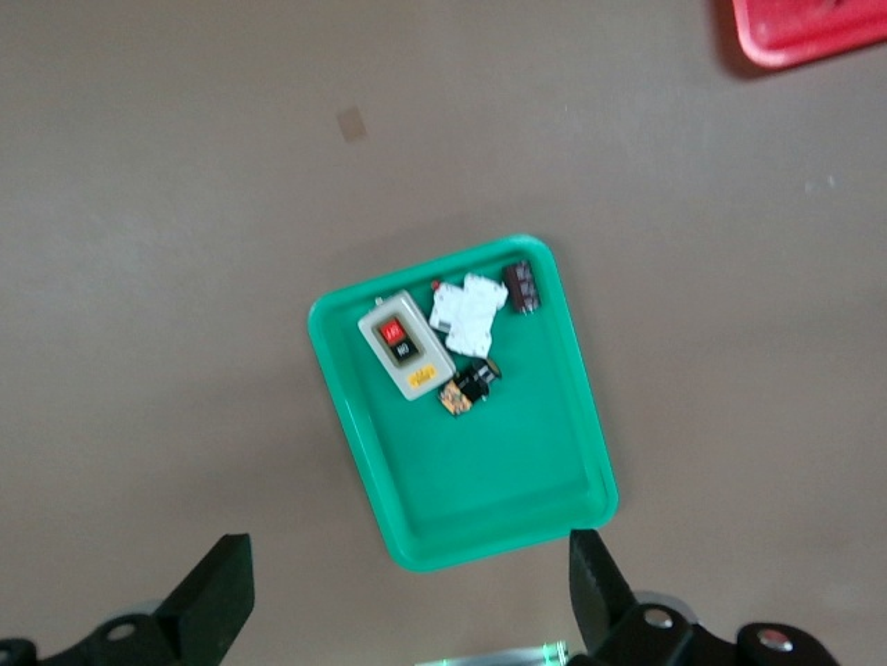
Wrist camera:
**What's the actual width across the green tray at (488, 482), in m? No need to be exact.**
0.26 m

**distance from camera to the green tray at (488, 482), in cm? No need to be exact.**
61 cm

